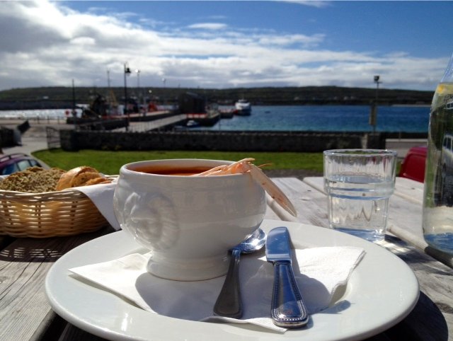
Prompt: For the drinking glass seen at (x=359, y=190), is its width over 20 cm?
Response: nope

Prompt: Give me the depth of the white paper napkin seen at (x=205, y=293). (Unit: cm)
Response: 51.8 cm

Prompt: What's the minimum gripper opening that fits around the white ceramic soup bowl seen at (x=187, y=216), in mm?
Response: 118 mm

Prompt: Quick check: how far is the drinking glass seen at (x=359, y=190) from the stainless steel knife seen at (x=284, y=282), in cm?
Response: 26.9 cm

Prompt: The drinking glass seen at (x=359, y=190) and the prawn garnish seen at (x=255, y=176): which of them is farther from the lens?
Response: the drinking glass

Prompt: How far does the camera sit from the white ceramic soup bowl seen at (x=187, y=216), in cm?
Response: 52.0 cm

